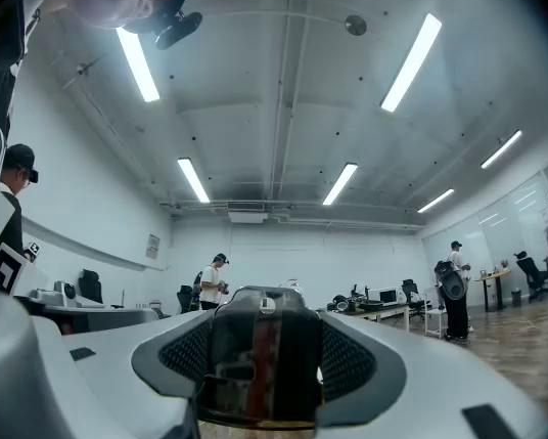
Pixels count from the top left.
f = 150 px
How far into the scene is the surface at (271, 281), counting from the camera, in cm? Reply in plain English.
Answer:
The distance between the lens and the surface at (271, 281) is 350.3 cm.
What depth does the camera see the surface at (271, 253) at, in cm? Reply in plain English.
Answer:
Relative to the camera, the surface at (271, 253) sits at a depth of 380.6 cm.
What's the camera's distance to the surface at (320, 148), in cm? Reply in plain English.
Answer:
The surface at (320, 148) sits 287.5 cm from the camera.
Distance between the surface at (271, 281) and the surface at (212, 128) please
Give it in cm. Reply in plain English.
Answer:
Between the surface at (271, 281) and the surface at (212, 128), the distance is 338.3 cm.
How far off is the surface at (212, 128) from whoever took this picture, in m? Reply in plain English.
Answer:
From the lens, the surface at (212, 128) is about 2.173 m away.
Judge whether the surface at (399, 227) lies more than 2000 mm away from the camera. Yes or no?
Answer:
yes
